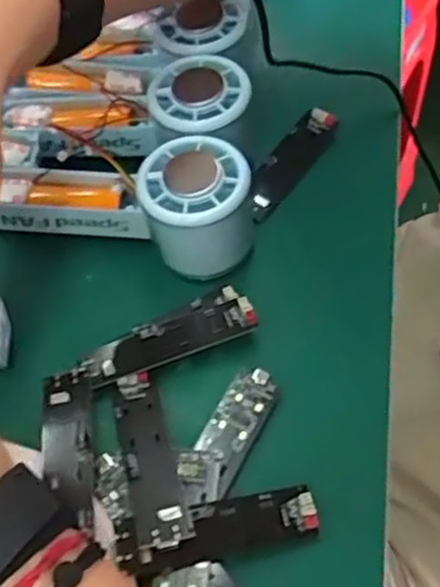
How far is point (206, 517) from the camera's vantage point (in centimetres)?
31.3

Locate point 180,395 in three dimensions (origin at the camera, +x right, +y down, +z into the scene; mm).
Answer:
(-20, 52, 367)

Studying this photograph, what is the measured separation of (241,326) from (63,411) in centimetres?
9.7

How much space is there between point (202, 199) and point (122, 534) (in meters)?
0.16

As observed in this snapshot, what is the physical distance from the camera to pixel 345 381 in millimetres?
369

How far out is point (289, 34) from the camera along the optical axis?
57.0cm

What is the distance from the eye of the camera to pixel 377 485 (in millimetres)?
345

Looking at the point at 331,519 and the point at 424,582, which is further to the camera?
the point at 424,582

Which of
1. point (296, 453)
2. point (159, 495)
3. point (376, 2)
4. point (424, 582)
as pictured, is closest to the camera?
point (159, 495)

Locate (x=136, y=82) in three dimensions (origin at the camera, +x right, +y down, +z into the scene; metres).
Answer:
(-0.051, -0.129, 0.430)

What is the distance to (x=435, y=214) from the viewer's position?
603mm

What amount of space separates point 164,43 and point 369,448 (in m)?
0.26

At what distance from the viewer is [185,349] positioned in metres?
0.36

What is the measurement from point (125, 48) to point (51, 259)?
0.463 ft

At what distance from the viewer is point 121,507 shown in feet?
1.07

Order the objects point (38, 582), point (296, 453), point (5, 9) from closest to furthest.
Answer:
point (38, 582) < point (5, 9) < point (296, 453)

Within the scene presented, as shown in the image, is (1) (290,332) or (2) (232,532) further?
(1) (290,332)

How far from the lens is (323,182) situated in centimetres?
42.7

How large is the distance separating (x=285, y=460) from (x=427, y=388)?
17.5 centimetres

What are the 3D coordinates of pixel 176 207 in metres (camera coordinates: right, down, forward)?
(-0.022, -0.043, 0.355)

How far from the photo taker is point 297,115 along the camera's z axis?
1.468ft

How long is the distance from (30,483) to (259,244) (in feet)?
0.64

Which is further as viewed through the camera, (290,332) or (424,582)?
(424,582)
